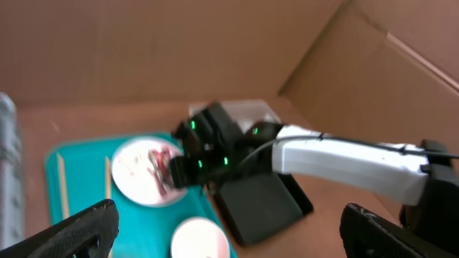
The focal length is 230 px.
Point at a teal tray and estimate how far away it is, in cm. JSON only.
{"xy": [148, 224], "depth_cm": 48.8}
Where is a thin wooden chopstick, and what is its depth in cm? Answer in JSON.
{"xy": [61, 165], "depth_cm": 49.0}
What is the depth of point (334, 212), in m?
0.755
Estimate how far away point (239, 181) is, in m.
0.674
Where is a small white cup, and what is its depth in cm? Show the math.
Position in the image: (199, 240)
Edges: (172, 237), (226, 237)
Apparent span = 226 − 172 = 54 px
True span ≈ 11.2 cm
Distance from the camera = focal length × true span / apparent span = 230 × 11.2 / 54 = 47.7 cm
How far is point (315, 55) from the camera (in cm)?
100.0
